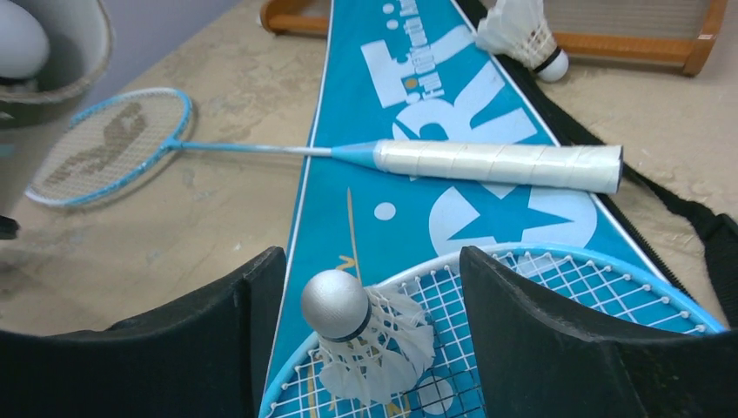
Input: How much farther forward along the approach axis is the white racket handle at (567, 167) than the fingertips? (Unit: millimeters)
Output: 86 mm.
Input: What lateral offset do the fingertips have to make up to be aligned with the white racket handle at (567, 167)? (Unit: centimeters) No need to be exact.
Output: 12 cm to the right.
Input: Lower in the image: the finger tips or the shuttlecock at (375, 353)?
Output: The shuttlecock at (375, 353).
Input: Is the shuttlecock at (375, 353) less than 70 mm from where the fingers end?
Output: Yes.
